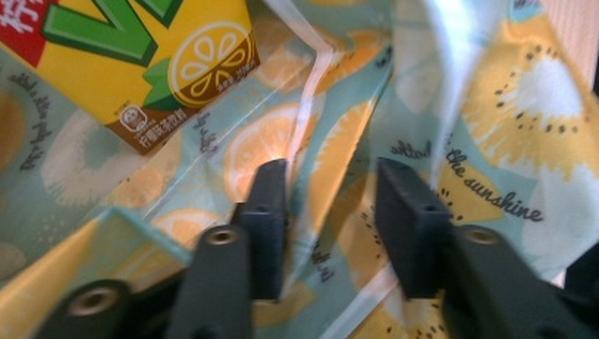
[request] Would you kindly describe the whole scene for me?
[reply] A yellow carton with green and red markings and Chinese characters lies at the upper left on a crumpled, pale blue fruit-patterned sheet of material. The material is printed with orange and yellow fruit slices and cursive words, including "the sunshine". Two dark, blurry gripper fingers reach in from the bottom of the view.
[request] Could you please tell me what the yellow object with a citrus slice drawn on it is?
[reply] A drink carton
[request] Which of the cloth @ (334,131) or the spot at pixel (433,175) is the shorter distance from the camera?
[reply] That would be the spot at pixel (433,175).
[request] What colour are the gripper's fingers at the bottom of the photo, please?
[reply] Black
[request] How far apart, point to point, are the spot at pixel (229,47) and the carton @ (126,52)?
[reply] Just about 3.5 cm.
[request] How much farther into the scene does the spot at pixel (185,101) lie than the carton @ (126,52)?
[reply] Around 2.7 cm, I think.
